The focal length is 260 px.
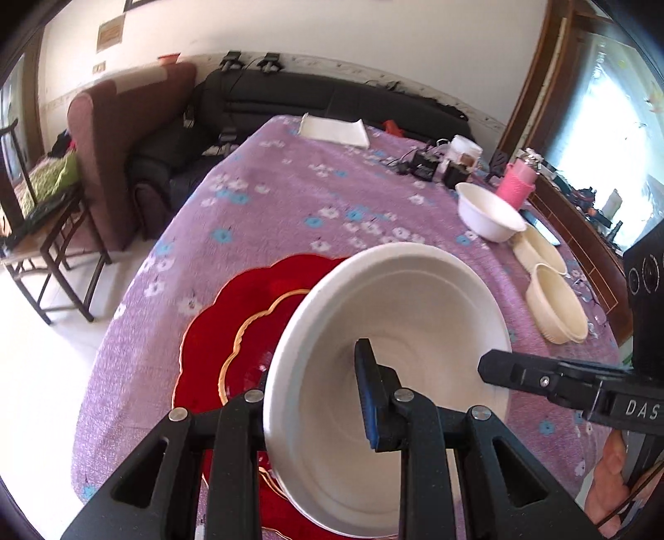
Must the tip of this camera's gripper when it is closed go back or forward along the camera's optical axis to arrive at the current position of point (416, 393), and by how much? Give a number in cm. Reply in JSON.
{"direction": "back", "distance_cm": 5.3}

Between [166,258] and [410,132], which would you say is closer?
[166,258]

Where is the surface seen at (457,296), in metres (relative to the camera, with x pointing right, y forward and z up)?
(0.066, 0.120, -0.009)

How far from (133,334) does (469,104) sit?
7.145 ft

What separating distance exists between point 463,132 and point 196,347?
1886 millimetres

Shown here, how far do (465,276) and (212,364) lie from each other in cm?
15.1

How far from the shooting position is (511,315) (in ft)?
0.924

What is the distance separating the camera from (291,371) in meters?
0.073

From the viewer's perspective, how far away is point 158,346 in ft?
0.519

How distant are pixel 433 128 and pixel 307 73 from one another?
899 mm

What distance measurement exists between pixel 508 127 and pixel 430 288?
78.69 inches

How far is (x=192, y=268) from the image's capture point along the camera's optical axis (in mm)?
214

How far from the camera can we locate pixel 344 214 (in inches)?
13.28

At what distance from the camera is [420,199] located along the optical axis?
421 millimetres

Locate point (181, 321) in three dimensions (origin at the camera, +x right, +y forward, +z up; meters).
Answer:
(-0.119, 0.178, -0.033)

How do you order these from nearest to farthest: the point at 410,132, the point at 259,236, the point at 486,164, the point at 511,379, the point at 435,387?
the point at 511,379 < the point at 435,387 < the point at 259,236 < the point at 486,164 < the point at 410,132

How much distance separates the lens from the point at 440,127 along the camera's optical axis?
1342 mm

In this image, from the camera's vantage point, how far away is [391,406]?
75mm

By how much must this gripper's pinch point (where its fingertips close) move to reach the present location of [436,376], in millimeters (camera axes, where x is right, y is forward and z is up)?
(61, 1, -21)

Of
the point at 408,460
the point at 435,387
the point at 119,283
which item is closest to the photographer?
the point at 408,460

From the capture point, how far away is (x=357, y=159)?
19.45 inches

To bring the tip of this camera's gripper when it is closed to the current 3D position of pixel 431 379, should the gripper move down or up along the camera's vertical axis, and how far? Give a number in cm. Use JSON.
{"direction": "down", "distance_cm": 2.3}

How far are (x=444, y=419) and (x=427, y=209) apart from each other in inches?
15.62

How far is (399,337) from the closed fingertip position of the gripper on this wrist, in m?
0.037

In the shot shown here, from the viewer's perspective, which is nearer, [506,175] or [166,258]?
[166,258]

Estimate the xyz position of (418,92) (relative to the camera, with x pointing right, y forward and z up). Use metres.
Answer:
(0.619, 1.352, 1.315)

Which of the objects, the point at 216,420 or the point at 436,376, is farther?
the point at 436,376
